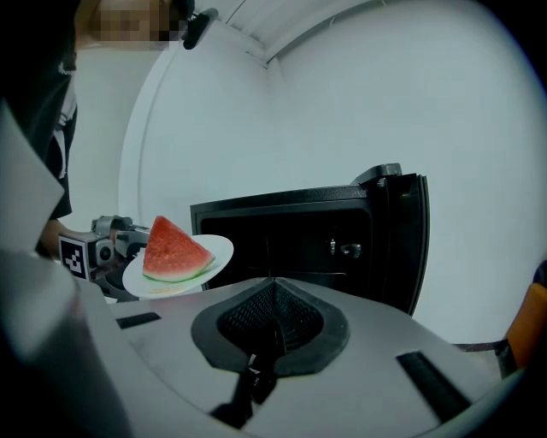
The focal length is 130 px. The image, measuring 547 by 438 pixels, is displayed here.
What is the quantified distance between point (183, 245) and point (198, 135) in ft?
2.54

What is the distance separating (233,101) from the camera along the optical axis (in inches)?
28.95

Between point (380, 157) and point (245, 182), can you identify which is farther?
point (245, 182)

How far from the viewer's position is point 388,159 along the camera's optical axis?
52.3 centimetres

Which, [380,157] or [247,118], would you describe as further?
[247,118]

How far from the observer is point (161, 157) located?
479 mm

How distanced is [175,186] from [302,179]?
786 mm

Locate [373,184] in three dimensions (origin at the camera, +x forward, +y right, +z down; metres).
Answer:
(0.138, 0.125, -0.042)

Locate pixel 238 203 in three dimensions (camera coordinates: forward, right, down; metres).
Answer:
(0.225, -0.065, -0.025)

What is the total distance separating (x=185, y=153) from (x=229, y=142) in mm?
292

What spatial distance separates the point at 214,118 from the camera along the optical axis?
2.158 feet

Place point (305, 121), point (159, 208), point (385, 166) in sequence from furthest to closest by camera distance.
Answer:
point (305, 121)
point (159, 208)
point (385, 166)

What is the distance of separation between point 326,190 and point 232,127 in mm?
882

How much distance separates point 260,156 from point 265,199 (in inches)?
32.30

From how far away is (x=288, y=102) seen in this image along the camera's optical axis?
885mm

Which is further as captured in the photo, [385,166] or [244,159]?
[244,159]

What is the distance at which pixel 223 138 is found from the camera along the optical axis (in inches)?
27.83

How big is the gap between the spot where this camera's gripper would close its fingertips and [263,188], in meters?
0.86

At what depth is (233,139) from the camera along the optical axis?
755 millimetres

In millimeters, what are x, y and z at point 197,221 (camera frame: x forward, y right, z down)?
(265, -172, 11)

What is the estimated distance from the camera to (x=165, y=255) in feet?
0.35

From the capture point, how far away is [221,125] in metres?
0.69

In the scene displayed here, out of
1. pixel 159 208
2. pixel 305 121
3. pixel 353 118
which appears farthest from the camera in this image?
pixel 305 121

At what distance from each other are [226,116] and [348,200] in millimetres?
953

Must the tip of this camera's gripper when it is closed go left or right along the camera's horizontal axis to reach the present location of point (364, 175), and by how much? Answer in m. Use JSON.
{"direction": "right", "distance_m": 0.120}

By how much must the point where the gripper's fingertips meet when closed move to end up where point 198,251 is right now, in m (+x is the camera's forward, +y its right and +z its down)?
(0.010, -0.069, -0.018)
